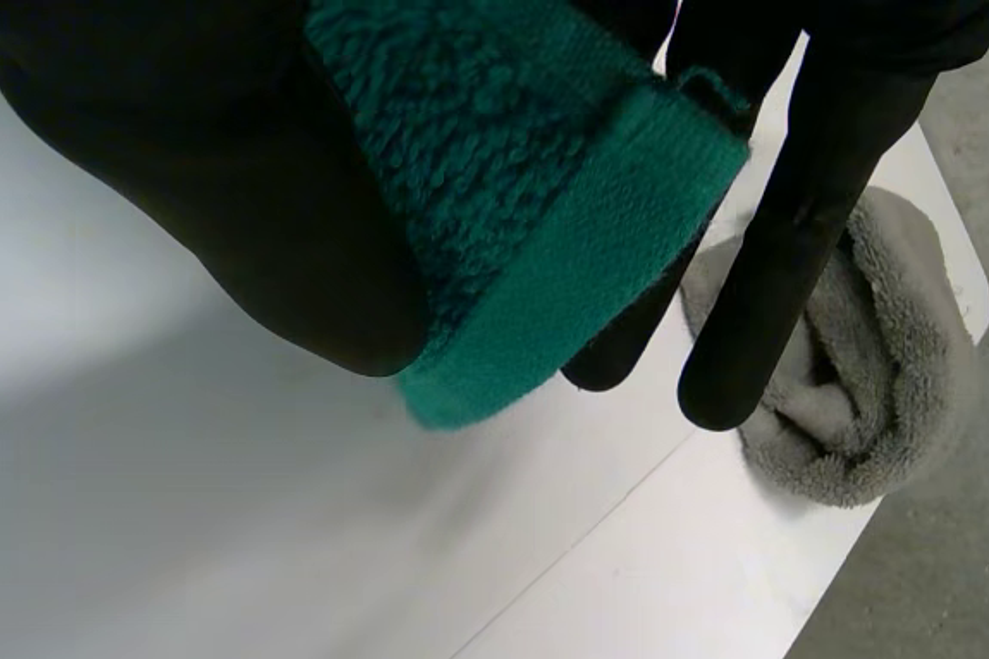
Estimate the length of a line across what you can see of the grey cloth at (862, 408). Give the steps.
Real size ≈ 14.3 cm
Edges: (816, 499), (942, 256)
Size in pixels = √((942 − 816)² + (499 − 256)²) = 274 px
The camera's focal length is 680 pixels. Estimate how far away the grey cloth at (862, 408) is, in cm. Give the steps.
Distance = focal length × real size / size in pixels = 680 × 14.3 / 274 = 35.5 cm
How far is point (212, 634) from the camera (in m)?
0.204
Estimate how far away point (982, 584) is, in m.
0.802
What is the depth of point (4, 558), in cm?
18.0
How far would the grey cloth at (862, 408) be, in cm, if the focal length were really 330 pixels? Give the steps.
Distance = focal length × real size / size in pixels = 330 × 14.3 / 274 = 17.2 cm
